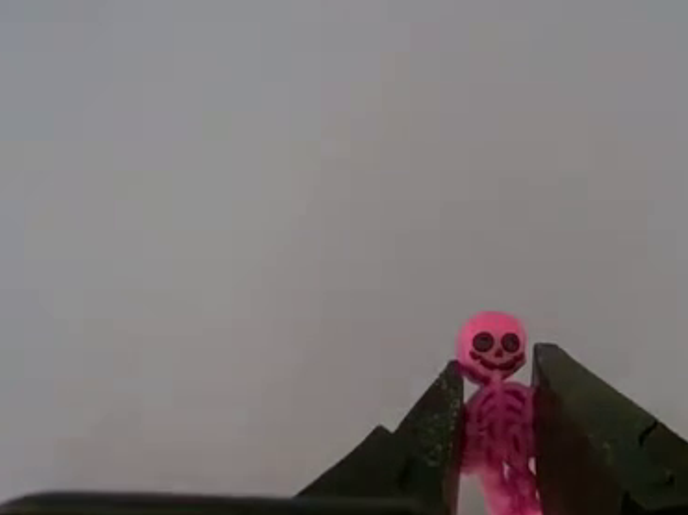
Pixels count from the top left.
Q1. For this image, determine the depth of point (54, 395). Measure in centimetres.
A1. around 22.3cm

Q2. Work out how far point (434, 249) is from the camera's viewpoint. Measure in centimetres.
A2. around 20.7cm

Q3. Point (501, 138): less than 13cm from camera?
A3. no

